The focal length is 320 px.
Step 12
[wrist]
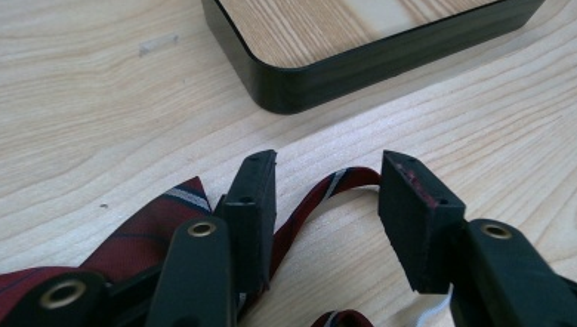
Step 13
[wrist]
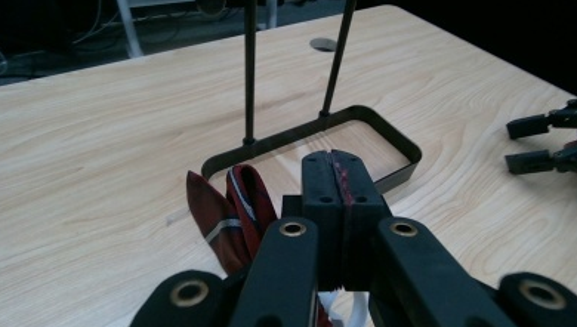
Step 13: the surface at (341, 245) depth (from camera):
8 cm.
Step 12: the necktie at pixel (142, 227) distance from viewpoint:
12 cm.
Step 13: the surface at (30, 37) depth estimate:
137 cm.
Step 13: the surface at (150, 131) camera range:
35 cm.
